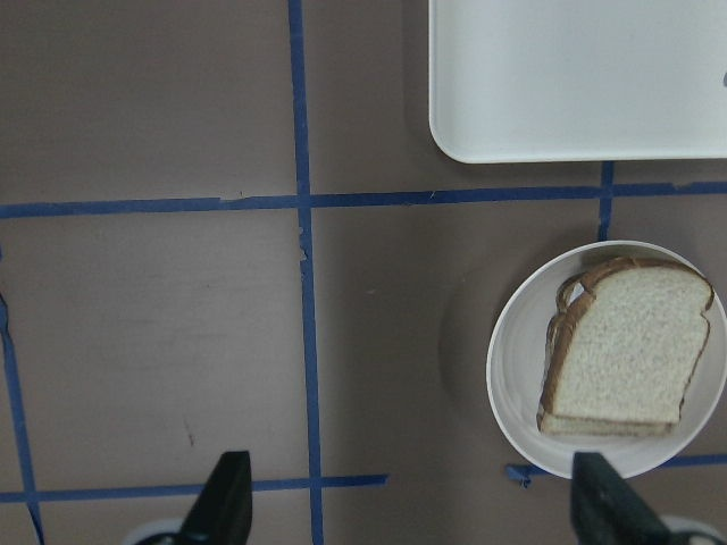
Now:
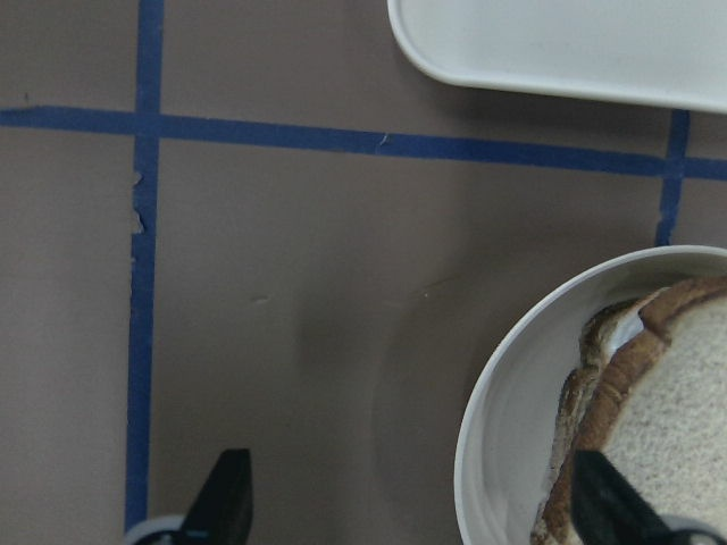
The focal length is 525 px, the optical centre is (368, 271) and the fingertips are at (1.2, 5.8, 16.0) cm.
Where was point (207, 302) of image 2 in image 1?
[342, 294]
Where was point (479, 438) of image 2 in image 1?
[500, 361]
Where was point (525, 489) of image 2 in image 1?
[531, 388]
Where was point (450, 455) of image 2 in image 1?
[485, 372]
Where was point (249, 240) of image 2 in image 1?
[362, 258]
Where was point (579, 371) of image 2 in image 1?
[556, 317]
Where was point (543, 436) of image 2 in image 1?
[538, 356]
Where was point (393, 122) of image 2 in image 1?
[436, 185]
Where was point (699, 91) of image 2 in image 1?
[615, 148]
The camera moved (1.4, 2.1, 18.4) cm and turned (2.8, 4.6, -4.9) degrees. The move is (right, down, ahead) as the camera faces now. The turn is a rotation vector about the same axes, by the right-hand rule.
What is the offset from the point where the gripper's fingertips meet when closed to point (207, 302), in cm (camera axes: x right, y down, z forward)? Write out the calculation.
Same point in image 1: (342, 294)
Lens distortion: small
With the camera's turn undone = (342, 294) rotated by (-2.8, -4.6, 4.9) degrees = (296, 316)
Shift in x = 296 - 207 = 89 px
Pixels from centre = 296 - 368 = -72 px
Depth = (focal length · move right - pixels from centre · move ahead) / shift = (525 · 1.4 - (-72) · 18.4) / 89 = (735 - (-1324.8)) / 89 = 2059.8 / 89 = 23.1 cm
Right of the camera = (x - centre x) · depth / focal length = (207 - 368) · 23.1 / 525 = -7.1 cm
Down from the camera = (y - centre y) · depth / focal length = (302 - 271) · 23.1 / 525 = 1.4 cm
Offset = (right, down, depth) - fingertips = (-7.1, 1.4, 23.1) - (1.2, 5.8, 16.0) = (-8.3, -4.4, 7.1) cm
If I closed now, would that point be between the fingertips? no
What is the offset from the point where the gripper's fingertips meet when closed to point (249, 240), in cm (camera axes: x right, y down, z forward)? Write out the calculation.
Same point in image 1: (362, 258)
Lens distortion: small
With the camera's turn undone = (362, 258) rotated by (-2.8, -4.6, 4.9) degrees = (320, 281)
Shift in x = 320 - 249 = 71 px
Pixels from centre = 320 - 368 = -48 px
Depth = (focal length · move right - pixels from centre · move ahead) / shift = (525 · 1.4 - (-48) · 18.4) / 71 = (735 - (-883.2)) / 71 = 1618.2 / 71 = 22.8 cm
Right of the camera = (x - centre x) · depth / focal length = (249 - 368) · 22.8 / 525 = -5.2 cm
Down from the camera = (y - centre y) · depth / focal length = (240 - 271) · 22.8 / 525 = -1.3 cm
Offset = (right, down, depth) - fingertips = (-5.2, -1.3, 22.8) - (1.2, 5.8, 16.0) = (-6.4, -7.1, 6.8) cm
If I closed now, would that point be between the fingertips? no
